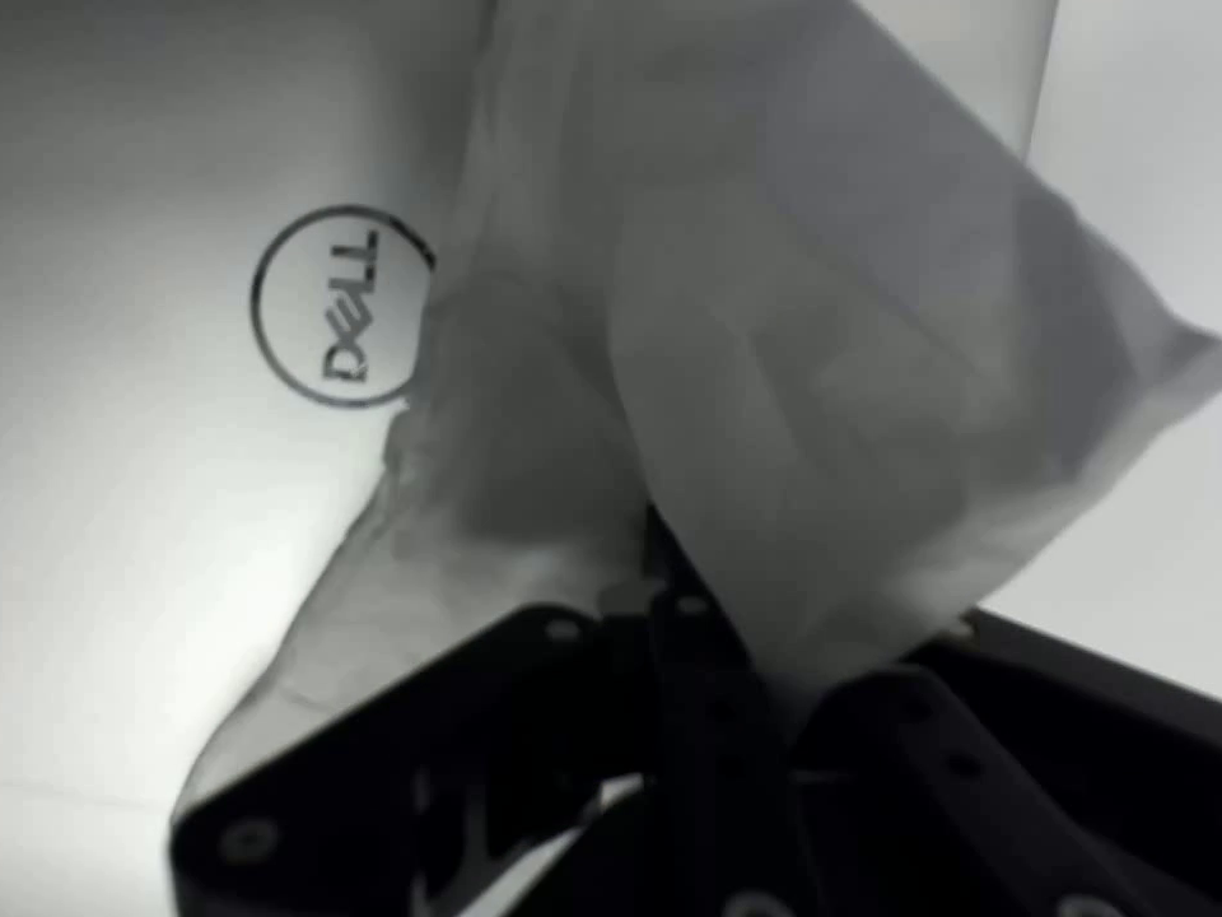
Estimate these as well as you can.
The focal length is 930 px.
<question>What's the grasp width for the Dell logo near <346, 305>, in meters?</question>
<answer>0.033 m</answer>
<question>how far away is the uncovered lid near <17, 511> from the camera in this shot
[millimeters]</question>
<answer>187 mm</answer>
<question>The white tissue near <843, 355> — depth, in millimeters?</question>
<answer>119 mm</answer>
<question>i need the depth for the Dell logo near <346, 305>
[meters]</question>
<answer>0.176 m</answer>
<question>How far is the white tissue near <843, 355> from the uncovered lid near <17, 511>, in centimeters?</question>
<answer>15.8 cm</answer>
